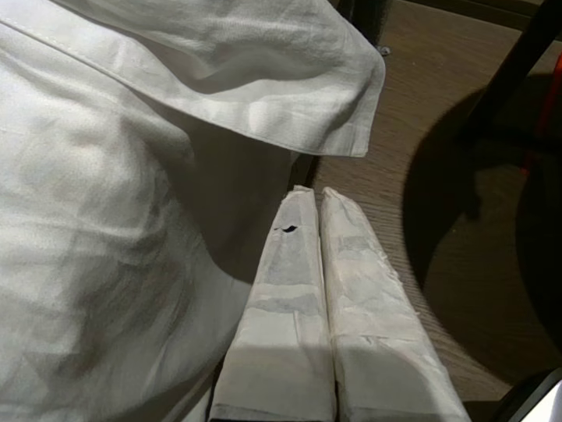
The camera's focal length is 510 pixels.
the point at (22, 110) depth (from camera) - 16.0 cm
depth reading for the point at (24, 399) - 15.0 cm
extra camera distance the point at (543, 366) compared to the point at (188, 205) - 44.8 cm
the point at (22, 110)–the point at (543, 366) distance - 72.8 cm
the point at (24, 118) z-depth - 16.0 cm
